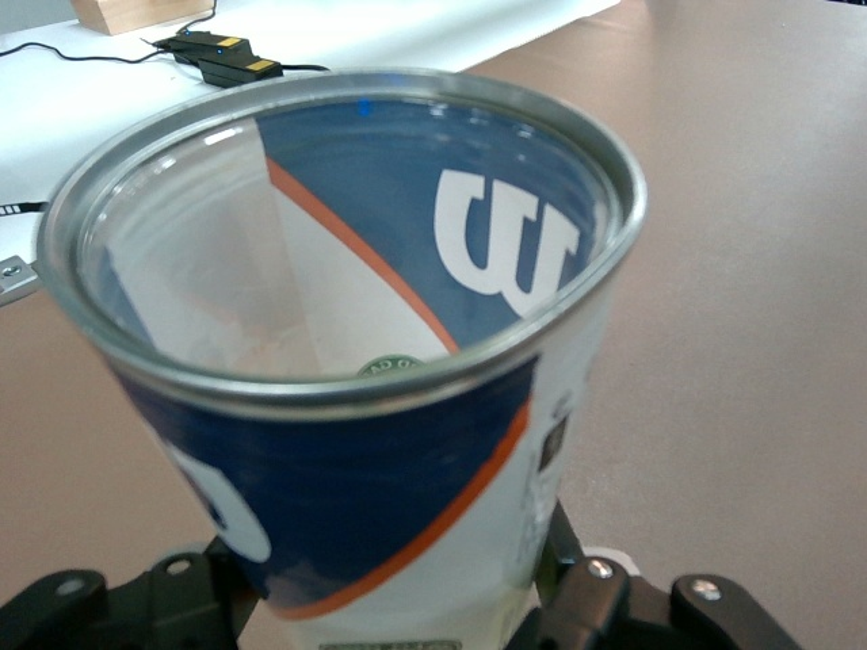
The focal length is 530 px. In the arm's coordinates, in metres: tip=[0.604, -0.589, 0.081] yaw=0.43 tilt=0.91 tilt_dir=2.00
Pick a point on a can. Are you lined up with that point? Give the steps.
Can: pixel (394, 503)
Where the gripper would land if lowered vertically: (415, 614)
Error right in the picture: about 0.004 m
Error up in the picture: about -0.038 m (measured in the arm's xy plane; from this camera angle, the point appears above the landing spot)
Picture right, in the arm's axes = (cos(yaw), sin(yaw)) = (cos(0.43), sin(0.43)) = (0.909, 0.417)
Picture up, in the arm's axes = (-sin(yaw), cos(yaw)) = (-0.417, 0.909)
Move = error right * picture right + error up * picture up = 0.004 * (0.909, 0.417) + (-0.038) * (-0.417, 0.909) = (0.019, -0.033) m
Goal = tip + move = (0.604, -0.589) + (0.019, -0.033) = (0.623, -0.622) m
Length of the move = sqrt(0.019^2 + (-0.033)^2) = 0.038 m
Lined up (within 0.02 m)? 0.038 >= 0.02, so no
